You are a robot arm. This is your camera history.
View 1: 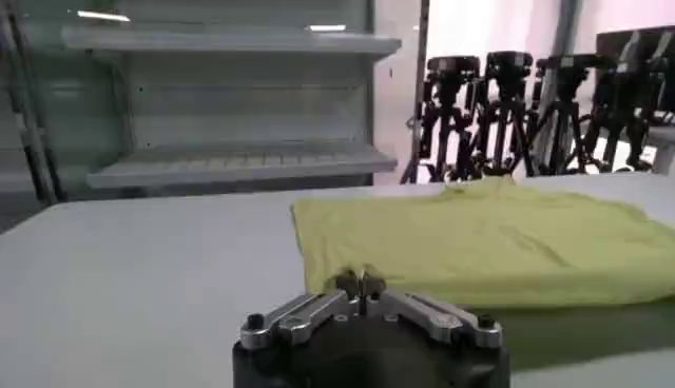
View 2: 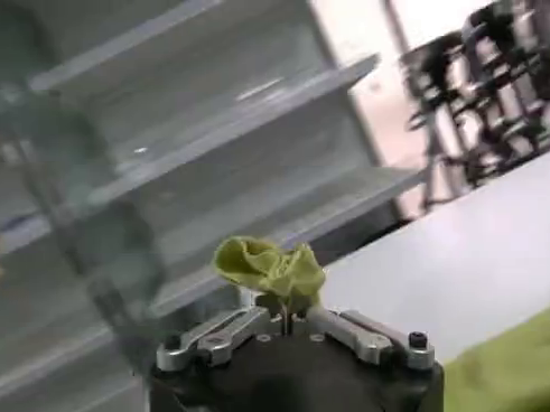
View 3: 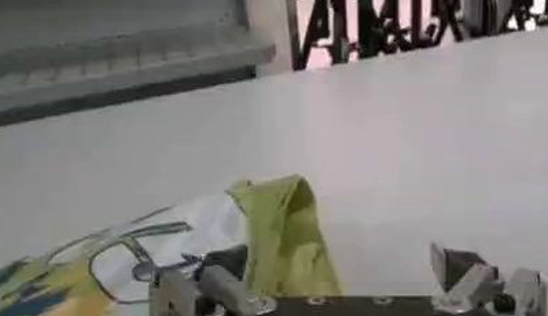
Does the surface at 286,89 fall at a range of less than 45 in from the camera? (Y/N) Y
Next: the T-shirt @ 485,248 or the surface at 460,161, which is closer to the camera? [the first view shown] Of the T-shirt @ 485,248 and the surface at 460,161, the lower depth value goes to the T-shirt @ 485,248.
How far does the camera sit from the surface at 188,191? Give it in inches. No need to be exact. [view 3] The camera sees the surface at 188,191 at a depth of 14 in.
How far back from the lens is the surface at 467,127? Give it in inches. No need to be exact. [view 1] The camera sees the surface at 467,127 at a depth of 46 in.
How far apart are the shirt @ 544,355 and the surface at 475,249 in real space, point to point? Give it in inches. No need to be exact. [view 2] The distance separating the shirt @ 544,355 and the surface at 475,249 is roughly 8 in.
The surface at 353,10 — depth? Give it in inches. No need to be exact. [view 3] The surface at 353,10 lies at roughly 49 in from the camera.
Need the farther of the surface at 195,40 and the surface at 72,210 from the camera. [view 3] Comparing the surface at 195,40 with the surface at 72,210, the object at greater depth is the surface at 195,40.
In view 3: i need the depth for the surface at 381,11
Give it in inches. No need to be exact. The surface at 381,11 is at a depth of 49 in.
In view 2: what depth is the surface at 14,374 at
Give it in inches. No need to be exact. The surface at 14,374 sits 41 in from the camera.
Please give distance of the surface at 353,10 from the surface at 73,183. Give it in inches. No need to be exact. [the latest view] The distance of the surface at 353,10 from the surface at 73,183 is about 40 in.
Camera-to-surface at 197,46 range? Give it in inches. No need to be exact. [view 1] From the look of it, the surface at 197,46 is 35 in from the camera.
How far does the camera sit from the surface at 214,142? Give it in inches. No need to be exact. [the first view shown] Looking through the camera, the surface at 214,142 is about 52 in away.
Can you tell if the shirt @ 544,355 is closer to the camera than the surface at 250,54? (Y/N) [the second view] Y
